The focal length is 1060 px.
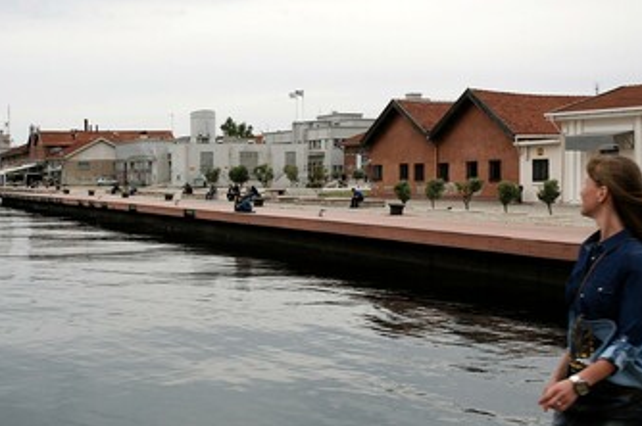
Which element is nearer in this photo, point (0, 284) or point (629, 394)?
point (629, 394)

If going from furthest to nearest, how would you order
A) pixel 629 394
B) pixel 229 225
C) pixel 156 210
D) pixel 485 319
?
1. pixel 156 210
2. pixel 229 225
3. pixel 485 319
4. pixel 629 394

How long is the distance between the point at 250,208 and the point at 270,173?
126 ft

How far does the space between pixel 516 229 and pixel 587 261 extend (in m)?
23.3

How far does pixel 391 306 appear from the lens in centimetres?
2093

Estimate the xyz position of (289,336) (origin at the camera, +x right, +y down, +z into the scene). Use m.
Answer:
(-0.51, 2.01, 17.07)

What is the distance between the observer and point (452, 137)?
5185 cm

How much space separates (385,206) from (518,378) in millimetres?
31699

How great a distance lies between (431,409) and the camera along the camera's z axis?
1149 cm

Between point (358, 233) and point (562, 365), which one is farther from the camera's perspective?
point (358, 233)

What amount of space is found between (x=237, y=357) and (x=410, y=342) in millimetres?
2827

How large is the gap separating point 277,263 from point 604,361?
1091 inches

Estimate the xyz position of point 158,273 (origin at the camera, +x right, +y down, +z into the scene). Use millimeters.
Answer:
(-4466, 1667, 28959)

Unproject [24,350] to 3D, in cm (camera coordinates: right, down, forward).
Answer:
(-455, 211, 1607)

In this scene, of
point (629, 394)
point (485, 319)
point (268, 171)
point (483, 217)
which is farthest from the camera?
point (268, 171)

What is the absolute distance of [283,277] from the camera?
2746 centimetres

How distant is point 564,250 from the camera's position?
68.7 ft

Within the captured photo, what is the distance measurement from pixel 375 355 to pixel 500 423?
4366 mm

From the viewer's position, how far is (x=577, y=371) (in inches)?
168

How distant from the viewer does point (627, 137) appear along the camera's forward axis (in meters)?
39.4

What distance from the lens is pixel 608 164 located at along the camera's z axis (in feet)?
14.1

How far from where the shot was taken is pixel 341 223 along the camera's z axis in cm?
3094

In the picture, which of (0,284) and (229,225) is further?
(229,225)
